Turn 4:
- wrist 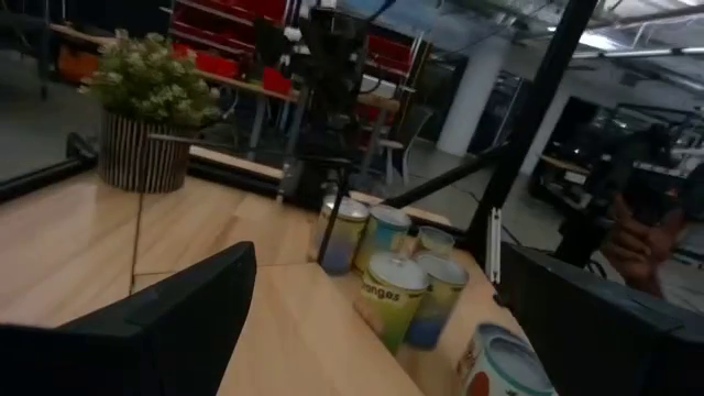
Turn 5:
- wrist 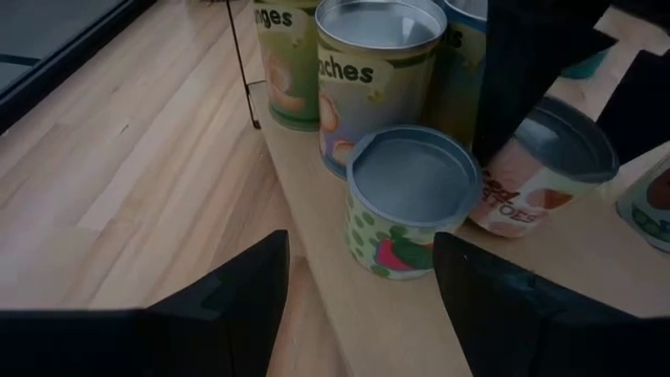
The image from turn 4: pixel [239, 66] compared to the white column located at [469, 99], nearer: Pixel [239, 66].
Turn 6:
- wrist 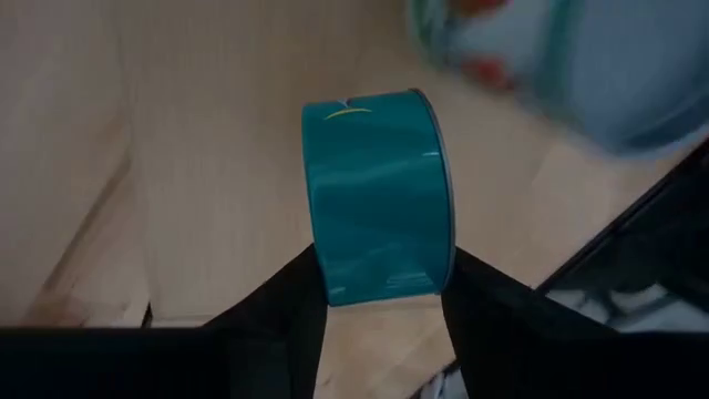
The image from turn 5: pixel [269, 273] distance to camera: 0.3 feet.
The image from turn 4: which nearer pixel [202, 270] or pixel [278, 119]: Pixel [202, 270].
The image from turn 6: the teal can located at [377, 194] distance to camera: 0.3 feet.
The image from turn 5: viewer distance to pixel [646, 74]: 0.6 feet.
